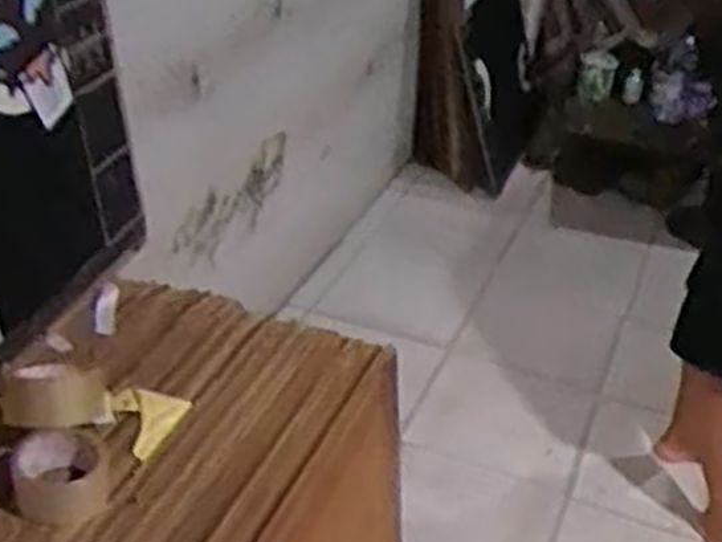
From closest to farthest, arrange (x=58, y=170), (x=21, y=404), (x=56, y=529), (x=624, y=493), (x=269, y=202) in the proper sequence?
(x=56, y=529), (x=21, y=404), (x=58, y=170), (x=624, y=493), (x=269, y=202)

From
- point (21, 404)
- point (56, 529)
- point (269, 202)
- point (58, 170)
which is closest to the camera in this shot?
point (56, 529)

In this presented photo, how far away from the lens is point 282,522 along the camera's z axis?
3.421 feet

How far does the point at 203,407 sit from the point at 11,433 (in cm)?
20.9

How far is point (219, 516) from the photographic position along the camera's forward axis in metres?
1.034

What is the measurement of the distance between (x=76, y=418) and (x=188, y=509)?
0.179m

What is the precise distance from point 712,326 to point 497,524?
2.097 ft

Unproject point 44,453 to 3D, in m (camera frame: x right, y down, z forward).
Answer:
(-0.320, 0.185, 1.032)

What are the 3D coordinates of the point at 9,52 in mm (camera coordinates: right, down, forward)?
(-382, -237, 1132)

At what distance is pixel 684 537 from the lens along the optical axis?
6.893 ft

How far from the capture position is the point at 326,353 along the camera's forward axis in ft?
4.139

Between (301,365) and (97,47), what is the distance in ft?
1.556

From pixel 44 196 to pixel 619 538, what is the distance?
141.8 cm

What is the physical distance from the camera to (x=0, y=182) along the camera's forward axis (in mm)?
1136

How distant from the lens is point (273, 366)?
4.076ft

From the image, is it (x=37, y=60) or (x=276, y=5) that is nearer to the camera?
(x=37, y=60)

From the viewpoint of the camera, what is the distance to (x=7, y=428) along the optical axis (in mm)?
1073

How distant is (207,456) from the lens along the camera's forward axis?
110.1 cm

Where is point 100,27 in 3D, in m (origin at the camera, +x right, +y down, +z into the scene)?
(-0.325, -0.303, 1.294)

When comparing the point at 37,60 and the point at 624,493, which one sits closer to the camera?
the point at 37,60

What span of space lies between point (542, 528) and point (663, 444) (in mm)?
390

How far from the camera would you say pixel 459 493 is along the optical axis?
2.371 metres

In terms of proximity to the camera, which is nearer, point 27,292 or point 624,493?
point 27,292
